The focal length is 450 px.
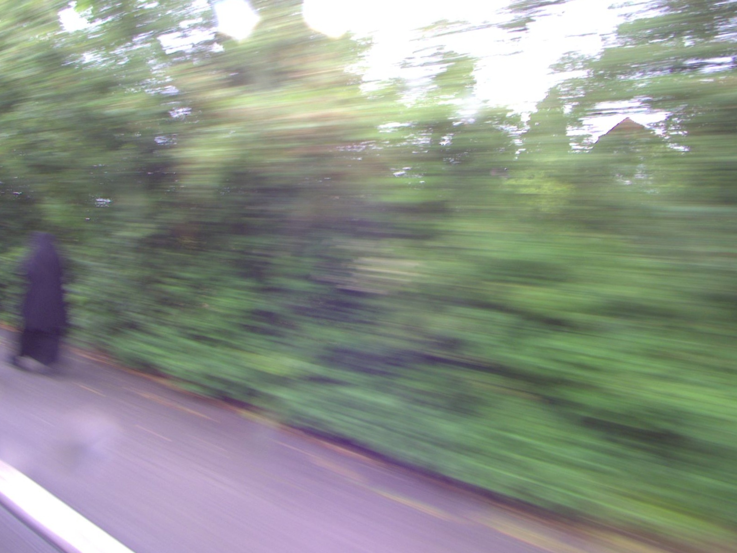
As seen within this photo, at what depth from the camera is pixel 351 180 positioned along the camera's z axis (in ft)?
10.2

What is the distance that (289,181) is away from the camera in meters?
3.72

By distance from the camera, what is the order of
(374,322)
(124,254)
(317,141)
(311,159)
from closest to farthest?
(317,141)
(311,159)
(374,322)
(124,254)

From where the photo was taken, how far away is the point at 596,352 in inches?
119

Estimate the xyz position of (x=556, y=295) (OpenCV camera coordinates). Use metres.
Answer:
(1.45, 0.14, 3.57)

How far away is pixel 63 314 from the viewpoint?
198 inches

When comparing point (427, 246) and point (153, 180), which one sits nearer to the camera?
point (427, 246)

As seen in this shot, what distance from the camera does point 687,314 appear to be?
10.5 ft

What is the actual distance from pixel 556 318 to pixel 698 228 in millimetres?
1054

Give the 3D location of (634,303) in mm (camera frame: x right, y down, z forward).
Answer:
(1791, 179, 3132)

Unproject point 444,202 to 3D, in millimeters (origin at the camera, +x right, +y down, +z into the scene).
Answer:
(717, -670, 4346)

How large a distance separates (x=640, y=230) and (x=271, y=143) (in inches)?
107

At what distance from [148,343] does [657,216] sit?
531cm

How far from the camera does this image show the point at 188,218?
5.00m

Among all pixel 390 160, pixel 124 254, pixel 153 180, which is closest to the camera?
pixel 390 160

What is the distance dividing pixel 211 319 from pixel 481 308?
2968 mm

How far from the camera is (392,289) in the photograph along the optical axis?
3638mm

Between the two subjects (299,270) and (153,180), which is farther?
(153,180)

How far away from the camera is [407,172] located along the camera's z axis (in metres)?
4.09

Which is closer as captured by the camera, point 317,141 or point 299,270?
point 317,141

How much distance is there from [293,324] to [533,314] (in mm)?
2255

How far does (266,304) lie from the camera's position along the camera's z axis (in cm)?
473

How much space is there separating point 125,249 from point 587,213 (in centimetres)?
523
